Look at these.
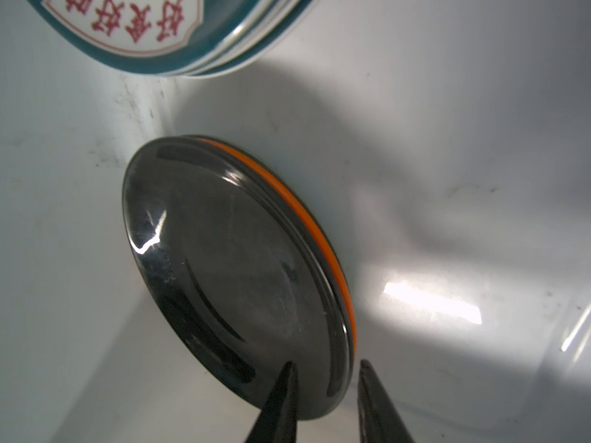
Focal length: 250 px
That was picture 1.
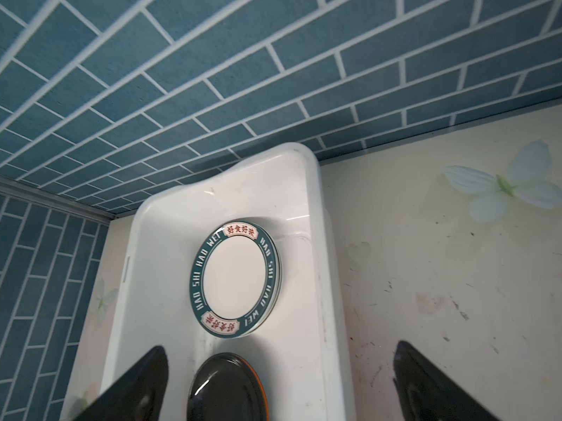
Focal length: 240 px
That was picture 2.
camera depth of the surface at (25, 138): 42.1 cm
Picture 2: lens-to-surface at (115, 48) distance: 27.2 cm
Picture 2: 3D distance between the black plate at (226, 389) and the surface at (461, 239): 37.9 cm
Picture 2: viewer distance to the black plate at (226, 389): 34.4 cm
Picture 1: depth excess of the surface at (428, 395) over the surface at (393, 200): 2.6 cm
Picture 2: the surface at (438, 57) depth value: 27.4 cm
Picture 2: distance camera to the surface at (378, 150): 39.1 cm
